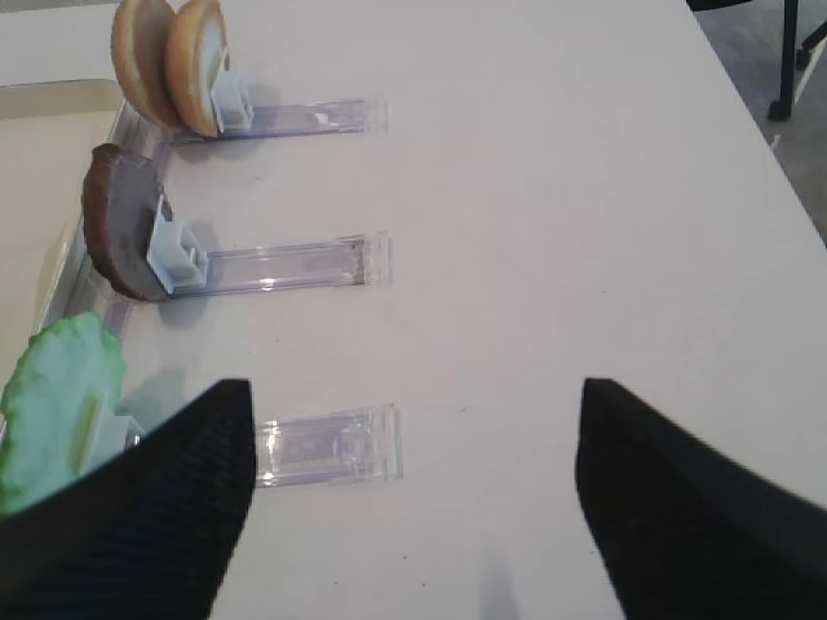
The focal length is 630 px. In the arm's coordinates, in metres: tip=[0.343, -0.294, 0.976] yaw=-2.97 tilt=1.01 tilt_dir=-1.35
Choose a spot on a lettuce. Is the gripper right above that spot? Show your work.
Lettuce: at (58, 402)
Where the gripper would land: (445, 612)
Error right in the image ≈ -0.164 m
Error up in the image ≈ 0.071 m
Image right, in the arm's axes = (cos(yaw), sin(yaw)) = (cos(-2.97), sin(-2.97)) = (-0.985, -0.171)
Image up, in the arm's axes = (-sin(yaw), cos(yaw)) = (0.171, -0.985)
Move = error right * image right + error up * image up = -0.164 * (-0.985, -0.171) + 0.071 * (0.171, -0.985) = (0.174, -0.042) m
Target = tip + move = (0.343, -0.294) + (0.174, -0.042) = (0.517, -0.336) m
Length of the move = sqrt(0.174^2 + (-0.042)^2) = 0.179 m
Lined up (within 0.02 m)? 0.179 >= 0.02, so no
